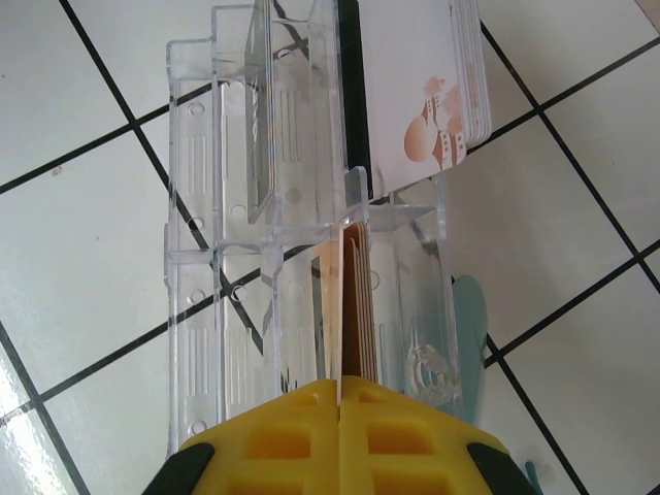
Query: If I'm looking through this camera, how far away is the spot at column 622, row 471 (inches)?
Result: Roughly 8.1 in.
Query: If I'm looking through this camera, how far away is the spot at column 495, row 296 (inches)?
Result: Roughly 8.4 in.
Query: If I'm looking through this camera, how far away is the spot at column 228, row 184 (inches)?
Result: Roughly 8.2 in.
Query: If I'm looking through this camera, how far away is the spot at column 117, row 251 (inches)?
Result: Roughly 7.8 in.
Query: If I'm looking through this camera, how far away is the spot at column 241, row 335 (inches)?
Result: Roughly 7.8 in.
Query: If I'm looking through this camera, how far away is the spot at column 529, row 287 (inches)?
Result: Roughly 8.5 in.
